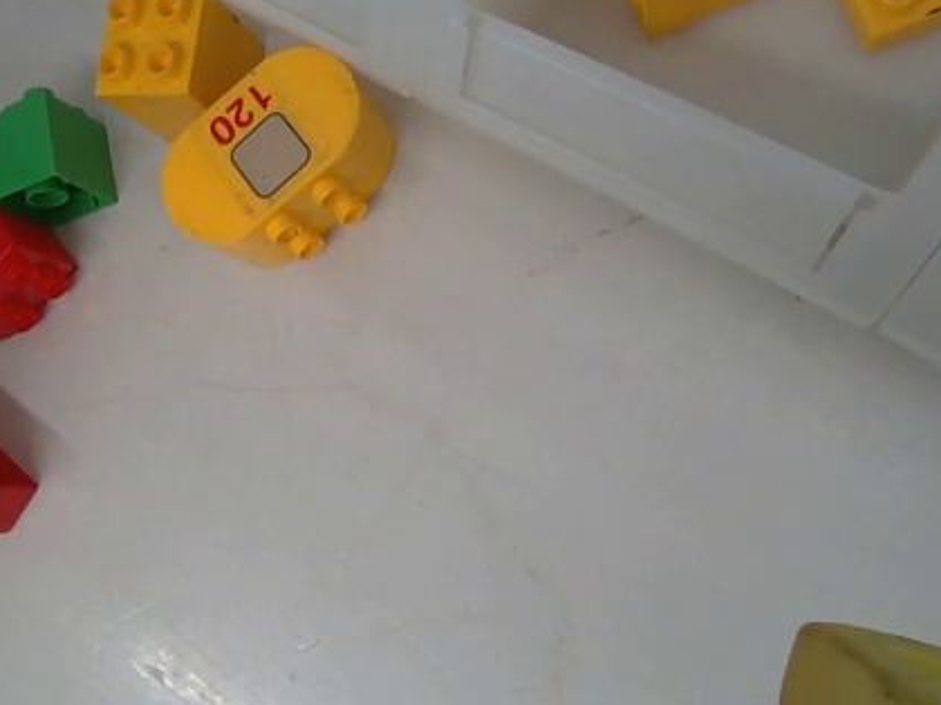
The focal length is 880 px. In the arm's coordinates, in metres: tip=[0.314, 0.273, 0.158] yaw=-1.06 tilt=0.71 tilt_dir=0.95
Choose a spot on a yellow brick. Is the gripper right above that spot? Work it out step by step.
Yellow brick: at (175, 45)
Going straight down, the gripper lands at: (545, 566)
Gap right in the image: about -0.091 m
Gap up in the image: about 0.139 m
Image right, in the arm's axes = (cos(yaw), sin(yaw)) = (cos(-1.06), sin(-1.06)) = (0.489, -0.872)
Image up, in the arm's axes = (-sin(yaw), cos(yaw)) = (0.872, 0.489)
Move = gap right * image right + gap up * image up = -0.091 * (0.489, -0.872) + 0.139 * (0.872, 0.489) = (0.077, 0.147) m
Target = tip + move = (0.314, 0.273) + (0.077, 0.147) = (0.391, 0.420) m
Length of the move = sqrt(0.077^2 + 0.147^2) = 0.166 m
Lined up (within 0.02 m)? 0.166 >= 0.02, so no
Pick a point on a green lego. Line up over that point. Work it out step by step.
Green lego: at (45, 164)
Going straight down, the gripper lands at: (545, 566)
Gap right in the image: about -0.139 m
Gap up in the image: about 0.114 m
Image right, in the arm's axes = (cos(yaw), sin(yaw)) = (cos(-1.06), sin(-1.06)) = (0.489, -0.872)
Image up, in the arm's axes = (-sin(yaw), cos(yaw)) = (0.872, 0.489)
Move = gap right * image right + gap up * image up = -0.139 * (0.489, -0.872) + 0.114 * (0.872, 0.489) = (0.031, 0.177) m
Target = tip + move = (0.314, 0.273) + (0.031, 0.177) = (0.345, 0.450) m
Length of the move = sqrt(0.031^2 + 0.177^2) = 0.180 m
Lined up already (within 0.02 m)? 0.180 >= 0.02, so no
